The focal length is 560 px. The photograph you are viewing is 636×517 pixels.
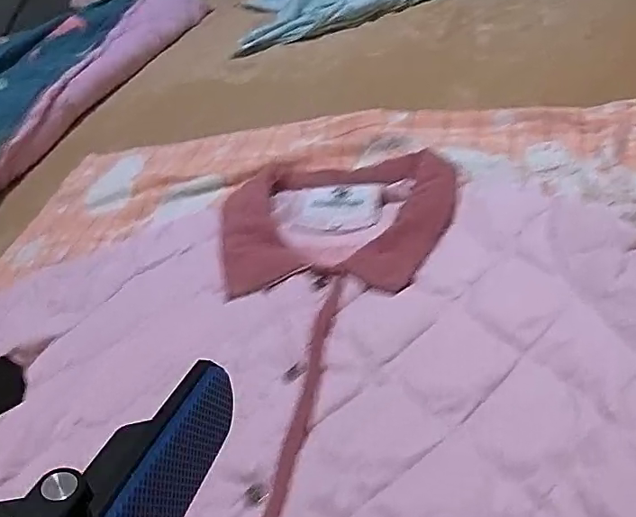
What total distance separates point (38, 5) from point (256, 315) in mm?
1916

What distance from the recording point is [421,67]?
82.9cm

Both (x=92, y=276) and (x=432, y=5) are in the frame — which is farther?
(x=432, y=5)

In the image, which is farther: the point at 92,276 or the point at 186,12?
the point at 186,12

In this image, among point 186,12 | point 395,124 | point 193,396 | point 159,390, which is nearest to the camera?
point 193,396

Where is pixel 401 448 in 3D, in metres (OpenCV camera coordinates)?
(0.046, 0.114, 0.318)

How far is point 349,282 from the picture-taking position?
448mm

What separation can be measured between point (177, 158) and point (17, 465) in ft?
1.642

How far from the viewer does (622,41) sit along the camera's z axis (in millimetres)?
760

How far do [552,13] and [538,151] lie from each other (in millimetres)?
561

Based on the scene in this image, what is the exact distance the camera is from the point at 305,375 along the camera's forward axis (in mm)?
384

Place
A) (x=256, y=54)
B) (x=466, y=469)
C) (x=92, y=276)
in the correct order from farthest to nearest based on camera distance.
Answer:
(x=256, y=54)
(x=92, y=276)
(x=466, y=469)

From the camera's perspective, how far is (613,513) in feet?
0.777

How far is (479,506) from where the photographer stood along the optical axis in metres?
0.272

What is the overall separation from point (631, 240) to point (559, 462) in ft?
0.678

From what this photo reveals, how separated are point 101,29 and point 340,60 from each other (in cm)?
68.2

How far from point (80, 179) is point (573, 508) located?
0.797 meters

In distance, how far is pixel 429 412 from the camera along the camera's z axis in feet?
1.088

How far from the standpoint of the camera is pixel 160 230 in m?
0.583

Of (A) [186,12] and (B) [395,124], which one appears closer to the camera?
(B) [395,124]

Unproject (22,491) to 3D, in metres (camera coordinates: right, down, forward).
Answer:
(-0.235, 0.174, 0.352)

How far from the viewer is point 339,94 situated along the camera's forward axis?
81.2 centimetres

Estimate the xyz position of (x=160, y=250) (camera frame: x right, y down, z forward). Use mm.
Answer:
(-162, -6, 550)
